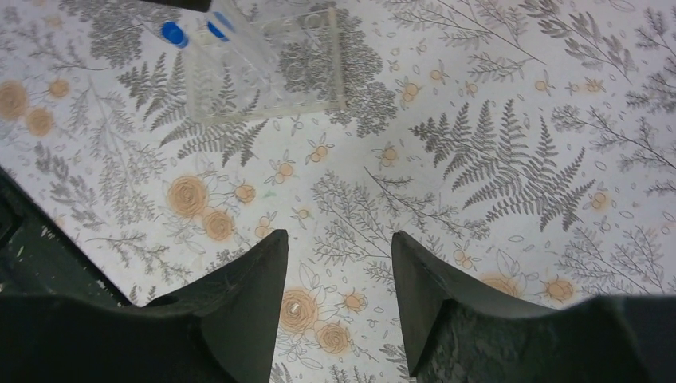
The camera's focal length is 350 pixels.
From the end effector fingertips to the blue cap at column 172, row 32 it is 194 millimeters.
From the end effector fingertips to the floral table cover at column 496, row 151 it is 206 millimeters.
